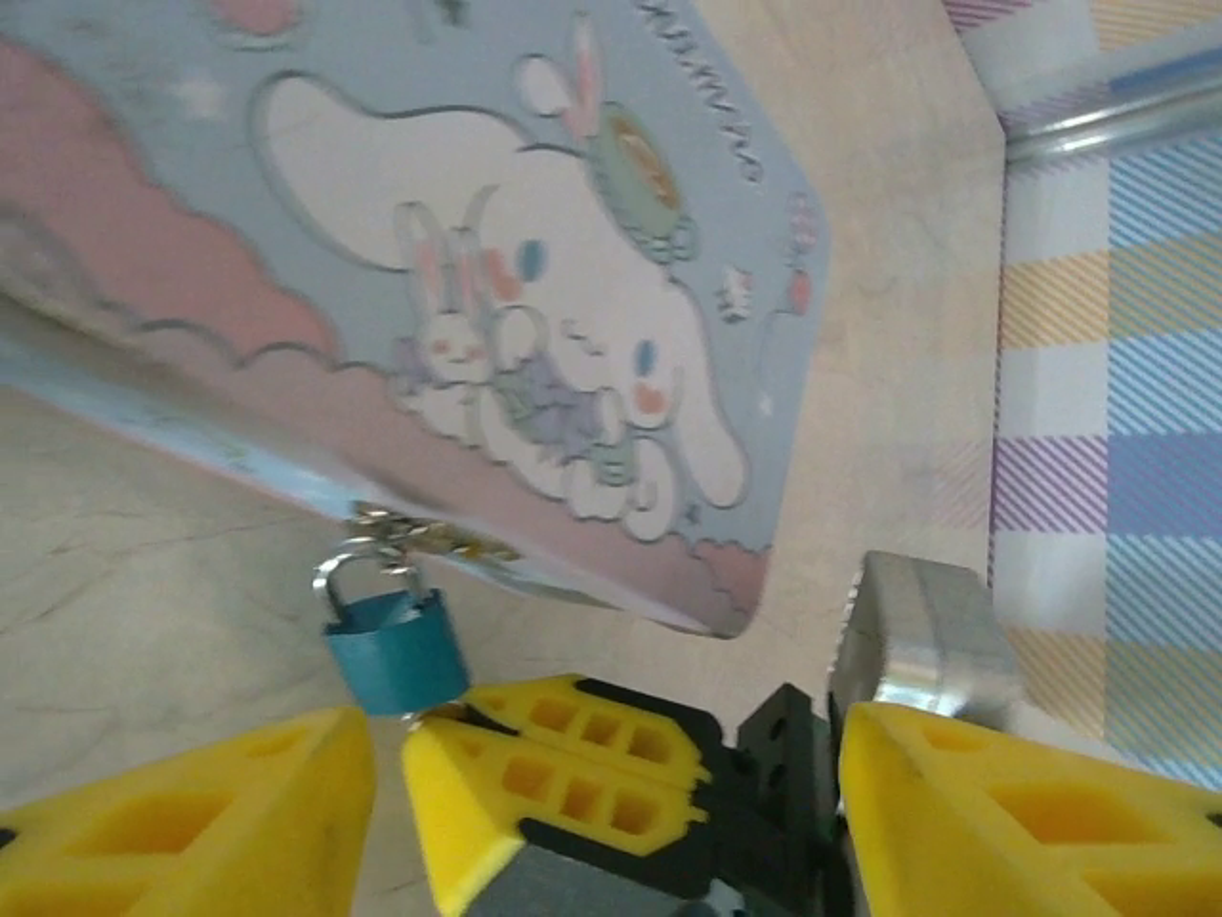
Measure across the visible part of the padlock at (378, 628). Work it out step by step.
Actual span ≈ 2.4 cm
Edge pixels: (329, 645), (445, 606)
Apparent span = √((445 − 329)² + (645 − 606)²) = 122 px
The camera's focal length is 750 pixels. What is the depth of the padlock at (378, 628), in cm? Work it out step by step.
Distance = focal length × actual span ÷ apparent span = 750 × 2.4 ÷ 122 = 14.8 cm
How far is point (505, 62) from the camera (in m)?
0.125
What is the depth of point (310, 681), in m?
0.177
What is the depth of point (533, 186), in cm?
13.0
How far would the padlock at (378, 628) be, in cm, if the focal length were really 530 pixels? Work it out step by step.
Distance = focal length × actual span ÷ apparent span = 530 × 2.4 ÷ 122 = 10.4 cm
